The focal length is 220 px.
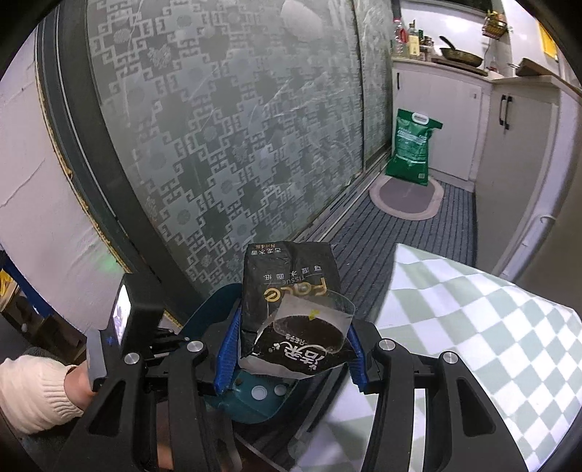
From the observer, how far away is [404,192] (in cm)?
106.1

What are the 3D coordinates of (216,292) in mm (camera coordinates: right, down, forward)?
(-141, 91, 406)

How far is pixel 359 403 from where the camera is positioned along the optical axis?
0.111m

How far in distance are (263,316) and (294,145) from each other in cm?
53.8

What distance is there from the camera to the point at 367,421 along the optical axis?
0.102m

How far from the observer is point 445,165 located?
104.1 cm

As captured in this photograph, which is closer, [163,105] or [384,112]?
[163,105]

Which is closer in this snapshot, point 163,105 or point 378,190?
point 163,105

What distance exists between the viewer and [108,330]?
0.519ft

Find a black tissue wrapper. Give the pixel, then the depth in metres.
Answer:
[291, 283], 0.111 metres

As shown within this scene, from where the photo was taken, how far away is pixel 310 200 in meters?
0.710

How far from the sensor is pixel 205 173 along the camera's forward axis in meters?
0.377

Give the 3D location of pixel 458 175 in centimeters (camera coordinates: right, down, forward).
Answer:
(101.4, -41.9, 101.7)

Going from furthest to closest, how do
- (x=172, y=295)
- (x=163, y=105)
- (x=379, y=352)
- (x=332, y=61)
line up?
(x=332, y=61)
(x=172, y=295)
(x=163, y=105)
(x=379, y=352)

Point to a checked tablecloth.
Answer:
(472, 326)

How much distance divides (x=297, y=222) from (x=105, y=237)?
0.538 m

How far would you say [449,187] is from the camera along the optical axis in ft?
3.500

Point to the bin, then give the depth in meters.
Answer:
(255,399), 0.473 meters

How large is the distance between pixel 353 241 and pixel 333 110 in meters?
0.497

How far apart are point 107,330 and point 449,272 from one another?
0.345 metres
